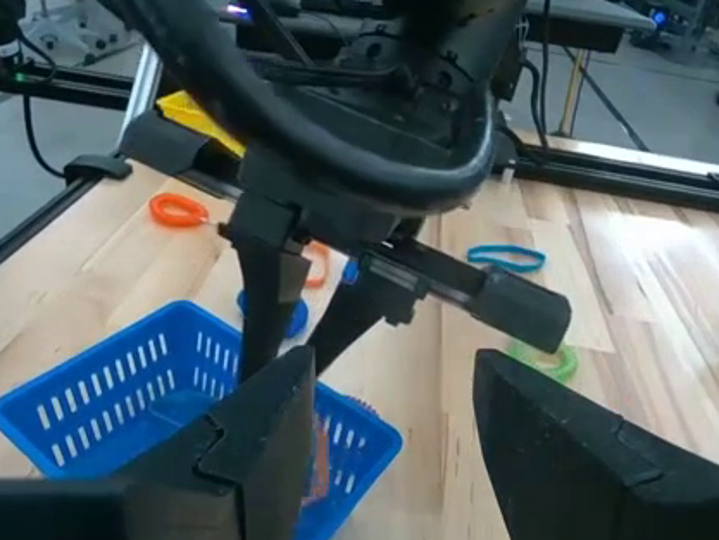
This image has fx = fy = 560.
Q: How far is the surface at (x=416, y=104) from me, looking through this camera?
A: roughly 7.6 inches
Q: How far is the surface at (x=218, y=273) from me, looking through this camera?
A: roughly 17.3 inches
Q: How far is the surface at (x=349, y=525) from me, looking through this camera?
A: roughly 11.0 inches
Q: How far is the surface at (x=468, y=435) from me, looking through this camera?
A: roughly 13.4 inches
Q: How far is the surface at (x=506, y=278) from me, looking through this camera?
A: roughly 7.8 inches
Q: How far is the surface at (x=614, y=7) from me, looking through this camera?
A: roughly 40.6 inches
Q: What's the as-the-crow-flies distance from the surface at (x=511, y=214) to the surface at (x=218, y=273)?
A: roughly 12.6 inches
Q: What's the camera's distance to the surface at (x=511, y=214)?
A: roughly 23.5 inches
